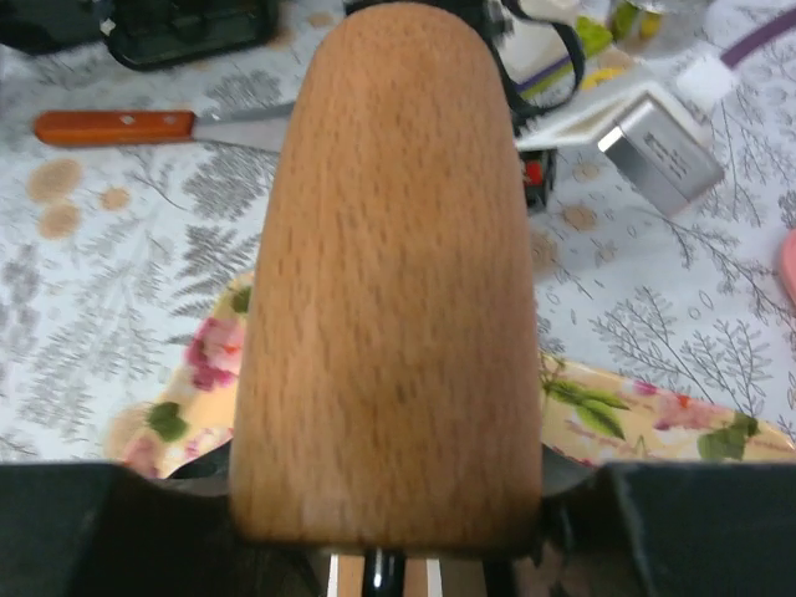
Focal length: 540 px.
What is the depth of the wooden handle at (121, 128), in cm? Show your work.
Actual size ≈ 11.3 cm
Edge pixels: (34, 128), (192, 128)
Size in pixels = 192 − 34 = 158 px
Distance from the camera = focal length × actual size ÷ size in pixels = 540 × 11.3 ÷ 158 = 38.6 cm
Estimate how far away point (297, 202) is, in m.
0.061
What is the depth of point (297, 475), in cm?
5.2
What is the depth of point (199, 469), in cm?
7.9
